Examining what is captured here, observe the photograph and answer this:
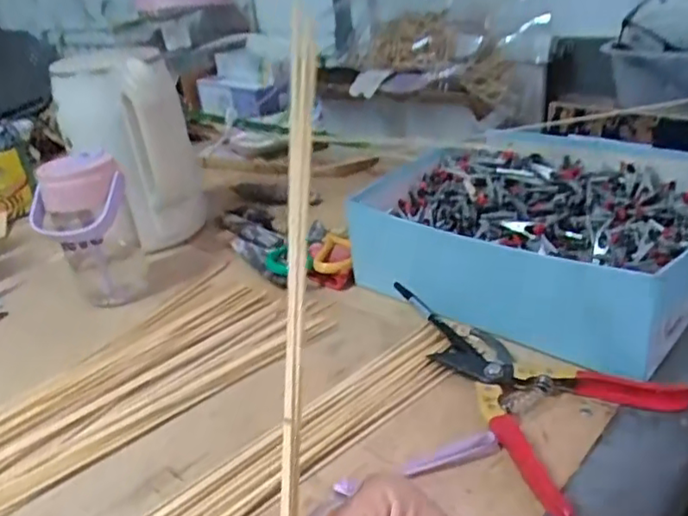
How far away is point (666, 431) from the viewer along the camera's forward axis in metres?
0.444

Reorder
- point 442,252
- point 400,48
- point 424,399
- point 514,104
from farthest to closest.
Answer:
point 514,104 → point 400,48 → point 442,252 → point 424,399

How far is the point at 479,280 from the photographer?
567 mm

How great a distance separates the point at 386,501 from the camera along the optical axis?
0.734ft

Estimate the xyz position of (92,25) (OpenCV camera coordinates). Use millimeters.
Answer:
(-775, -718, 1909)

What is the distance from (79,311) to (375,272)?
33.7cm

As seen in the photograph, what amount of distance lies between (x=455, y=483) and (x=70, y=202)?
454 mm

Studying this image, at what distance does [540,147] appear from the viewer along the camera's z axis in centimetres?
72.9

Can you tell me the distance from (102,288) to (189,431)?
0.254 m

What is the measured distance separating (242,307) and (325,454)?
0.669 ft

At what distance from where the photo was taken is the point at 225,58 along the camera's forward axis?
1.325 meters

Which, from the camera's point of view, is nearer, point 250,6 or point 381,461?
point 381,461

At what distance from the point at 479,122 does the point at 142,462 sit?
69.8 centimetres

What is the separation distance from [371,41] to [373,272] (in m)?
0.546

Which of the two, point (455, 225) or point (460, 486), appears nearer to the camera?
point (460, 486)

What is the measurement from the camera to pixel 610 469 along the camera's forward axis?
41.7 cm

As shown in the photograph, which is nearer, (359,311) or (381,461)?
(381,461)

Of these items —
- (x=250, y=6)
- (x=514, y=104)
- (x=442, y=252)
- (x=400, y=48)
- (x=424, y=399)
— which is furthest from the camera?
(x=250, y=6)

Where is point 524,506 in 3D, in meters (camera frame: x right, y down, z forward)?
(0.117, 0.161, 0.400)

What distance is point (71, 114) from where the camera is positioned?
733 millimetres

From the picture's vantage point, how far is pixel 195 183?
78.7 centimetres

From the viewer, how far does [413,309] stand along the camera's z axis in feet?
1.967

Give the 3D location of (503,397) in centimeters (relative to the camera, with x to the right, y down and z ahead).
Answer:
(12.2, 10.6, 47.1)
